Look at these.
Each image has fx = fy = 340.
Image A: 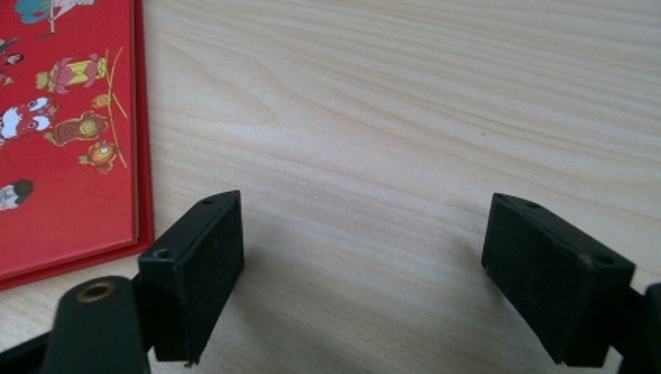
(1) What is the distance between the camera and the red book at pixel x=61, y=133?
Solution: ~11.4 cm
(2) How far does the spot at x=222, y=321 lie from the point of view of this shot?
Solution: ~9.5 cm
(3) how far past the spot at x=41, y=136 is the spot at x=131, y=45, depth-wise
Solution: ~2.5 cm
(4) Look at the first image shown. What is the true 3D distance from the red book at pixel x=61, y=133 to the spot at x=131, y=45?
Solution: ~4.7 cm
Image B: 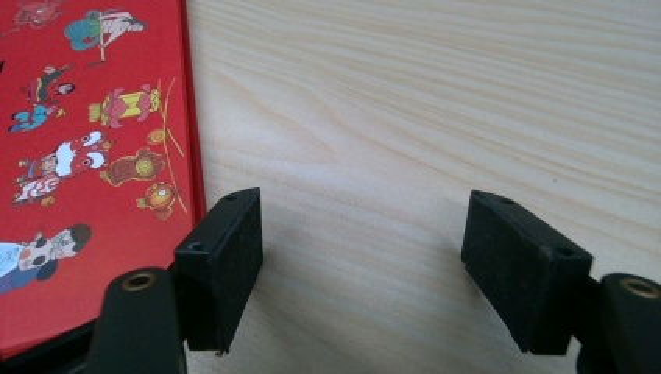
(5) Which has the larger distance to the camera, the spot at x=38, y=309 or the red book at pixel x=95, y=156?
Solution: the red book at pixel x=95, y=156
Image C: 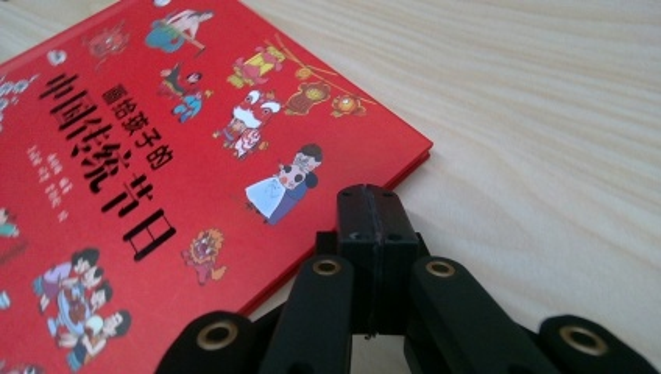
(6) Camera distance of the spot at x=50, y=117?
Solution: ~15.0 cm
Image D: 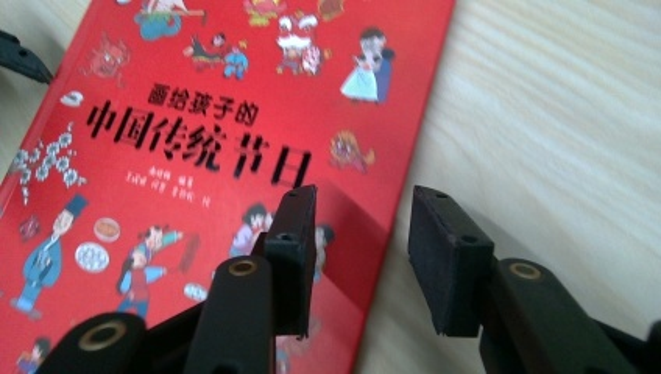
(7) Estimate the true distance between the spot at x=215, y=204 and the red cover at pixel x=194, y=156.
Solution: ~2.3 cm
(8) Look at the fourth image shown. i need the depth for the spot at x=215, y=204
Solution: ~13.5 cm
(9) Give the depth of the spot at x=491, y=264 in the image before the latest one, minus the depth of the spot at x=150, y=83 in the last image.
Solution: -4.9 cm
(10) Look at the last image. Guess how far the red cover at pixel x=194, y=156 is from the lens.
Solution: ~14.0 cm
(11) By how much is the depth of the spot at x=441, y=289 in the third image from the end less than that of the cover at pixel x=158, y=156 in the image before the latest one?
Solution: 2.2 cm
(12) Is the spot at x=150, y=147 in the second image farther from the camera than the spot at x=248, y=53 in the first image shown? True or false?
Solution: false
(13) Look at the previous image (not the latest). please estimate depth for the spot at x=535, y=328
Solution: ~9.5 cm
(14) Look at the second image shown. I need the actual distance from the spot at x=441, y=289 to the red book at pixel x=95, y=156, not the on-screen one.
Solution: ~11.9 cm
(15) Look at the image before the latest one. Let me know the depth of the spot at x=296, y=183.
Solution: ~10.5 cm
